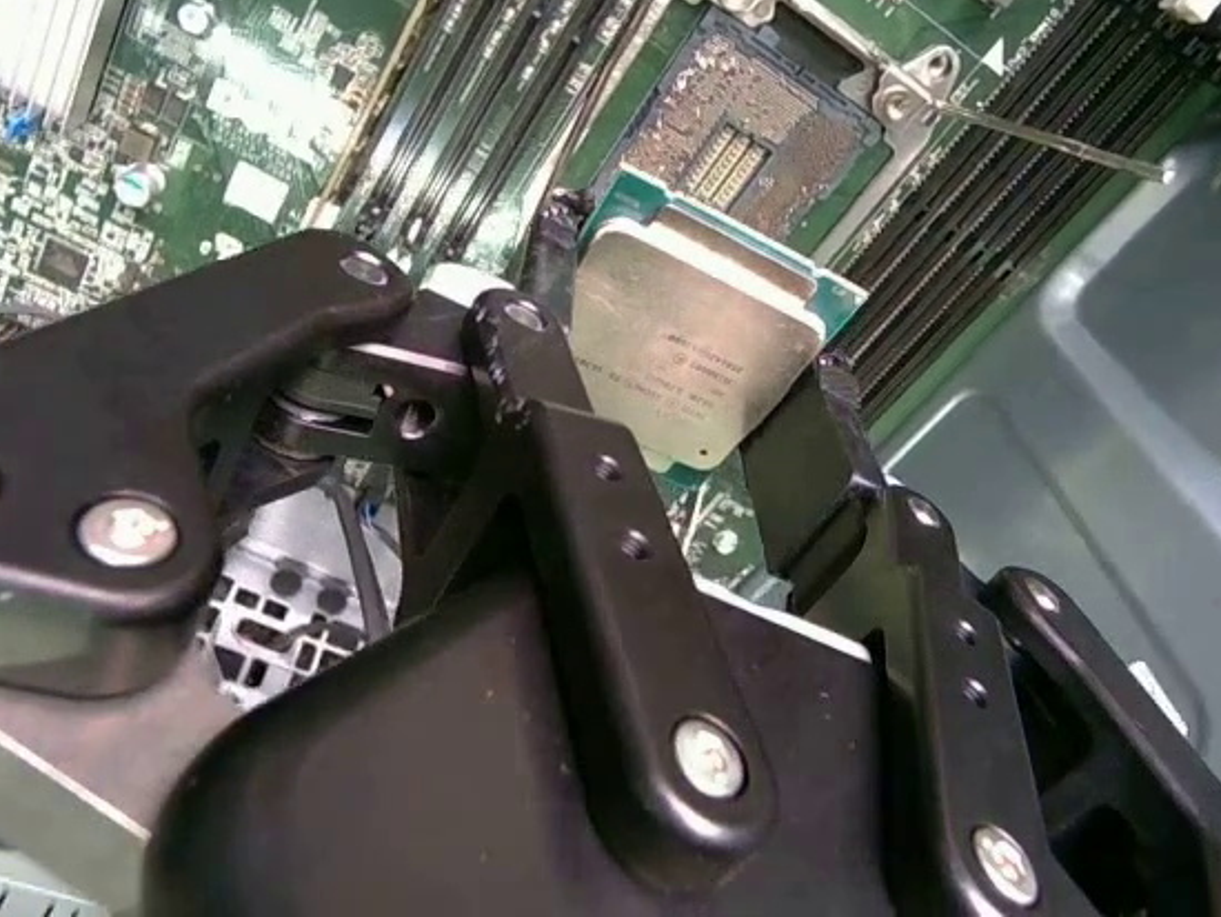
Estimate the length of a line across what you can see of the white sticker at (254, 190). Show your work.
True span ≈ 1.4 cm
Endpoints: (228, 179), (283, 204)
Span in pixels = √((283 − 228)² + (204 − 179)²) = 60 px
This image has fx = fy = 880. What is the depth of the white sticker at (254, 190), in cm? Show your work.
Depth = focal length × true span ÷ span in pixels = 880 × 1.4 ÷ 60 = 20.5 cm
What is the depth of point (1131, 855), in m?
0.088
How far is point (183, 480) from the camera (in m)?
0.067
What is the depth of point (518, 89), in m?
0.204
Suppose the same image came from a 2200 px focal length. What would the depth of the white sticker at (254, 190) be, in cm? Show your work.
Depth = focal length × true span ÷ span in pixels = 2200 × 1.4 ÷ 60 = 51.3 cm
